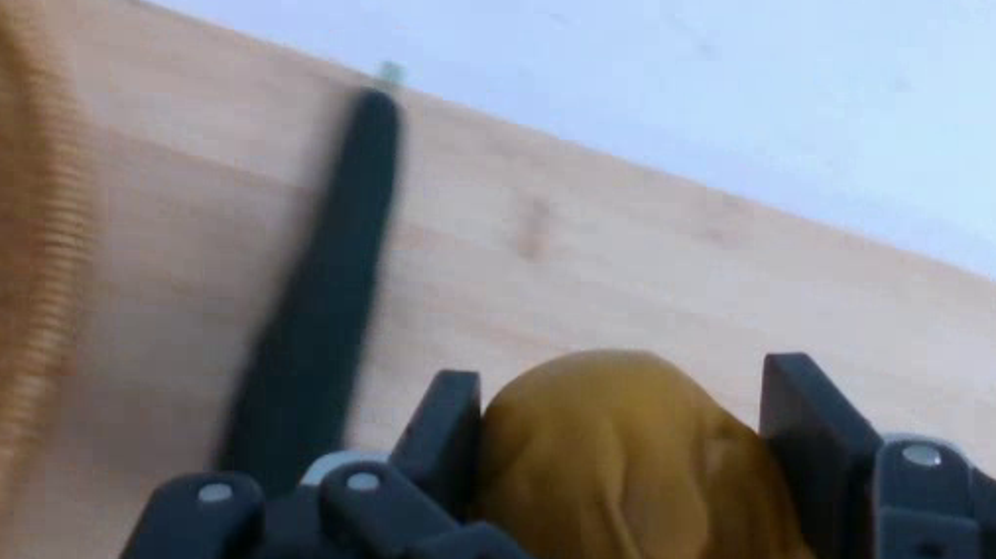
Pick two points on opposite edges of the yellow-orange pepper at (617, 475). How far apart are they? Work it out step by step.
Physical size ~ 4.4 cm
Edges: (479, 475), (782, 475)
Apparent size = 782 - 479 = 303 px
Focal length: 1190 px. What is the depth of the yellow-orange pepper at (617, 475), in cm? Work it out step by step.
Distance from the camera = focal length * physical size / apparent size = 1190 * 4.4 / 303 = 17.3 cm
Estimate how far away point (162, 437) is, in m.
0.351
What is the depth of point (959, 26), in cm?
45.1
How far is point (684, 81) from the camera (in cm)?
42.1
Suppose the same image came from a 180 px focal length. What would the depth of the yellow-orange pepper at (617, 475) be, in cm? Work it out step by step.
Distance from the camera = focal length * physical size / apparent size = 180 * 4.4 / 303 = 2.6 cm
